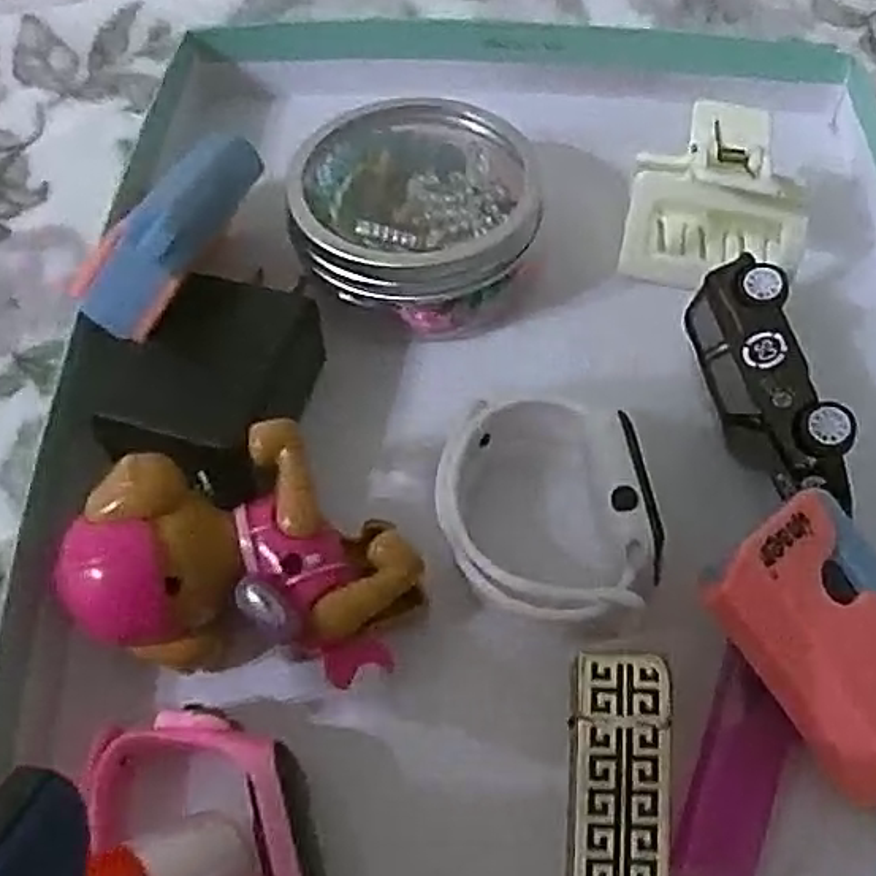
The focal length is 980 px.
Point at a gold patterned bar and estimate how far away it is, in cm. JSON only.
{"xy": [620, 849], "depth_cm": 18.7}
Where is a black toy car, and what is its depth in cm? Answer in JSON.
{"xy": [767, 373], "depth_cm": 22.8}
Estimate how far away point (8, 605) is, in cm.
19.5
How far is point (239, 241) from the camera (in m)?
0.282
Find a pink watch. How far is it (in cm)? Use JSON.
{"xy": [298, 862], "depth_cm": 18.2}
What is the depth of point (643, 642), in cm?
22.5
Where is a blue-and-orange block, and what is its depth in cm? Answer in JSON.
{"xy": [163, 238], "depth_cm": 21.2}
